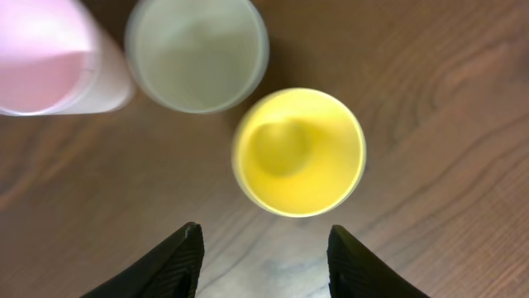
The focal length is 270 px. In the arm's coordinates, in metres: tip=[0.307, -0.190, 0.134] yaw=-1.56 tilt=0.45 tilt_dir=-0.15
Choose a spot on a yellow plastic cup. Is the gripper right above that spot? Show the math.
Yellow plastic cup: at (298, 161)
Spot straight below the gripper: (250, 189)
Offset right in the image ≈ 0.043 m
Offset up in the image ≈ 0.026 m
Image right, in the arm's axes = (cos(yaw), sin(yaw)) = (cos(-1.56), sin(-1.56)) = (0.011, -1.000)
Image up, in the arm's axes = (-sin(yaw), cos(yaw)) = (1.000, 0.011)
Move = offset right × image right + offset up × image up = 0.043 × (0.011, -1.000) + 0.026 × (1.000, 0.011) = (0.026, -0.043) m
Target = tip + move = (0.307, -0.190) + (0.026, -0.043) = (0.333, -0.233) m
Length of the move = √(0.026² + (-0.043)²) = 0.050 m
Lined up (within 0.02 m)? 0.050 ≥ 0.02, so no
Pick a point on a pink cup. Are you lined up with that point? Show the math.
Pink cup: at (64, 77)
Spot straight below the gripper: (250, 189)
Offset right in the image ≈ -0.154 m
Offset up in the image ≈ 0.094 m
Image right, in the arm's axes = (cos(yaw), sin(yaw)) = (cos(-1.56), sin(-1.56)) = (0.011, -1.000)
Image up, in the arm's axes = (-sin(yaw), cos(yaw)) = (1.000, 0.011)
Move = offset right × image right + offset up × image up = -0.154 × (0.011, -1.000) + 0.094 × (1.000, 0.011) = (0.092, 0.155) m
Target = tip + move = (0.307, -0.190) + (0.092, 0.155) = (0.399, -0.035) m
Length of the move = √(0.092² + 0.155²) = 0.180 m
Lined up (within 0.02 m)? 0.180 ≥ 0.02, so no
